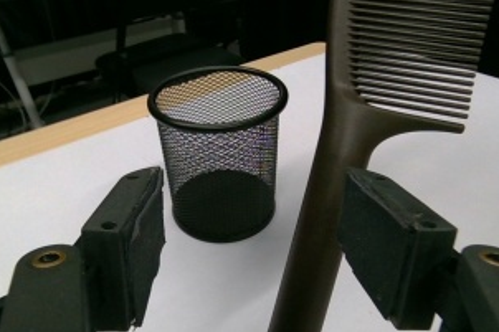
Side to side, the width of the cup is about 7.2 cm.
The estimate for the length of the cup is 12.7 cm.
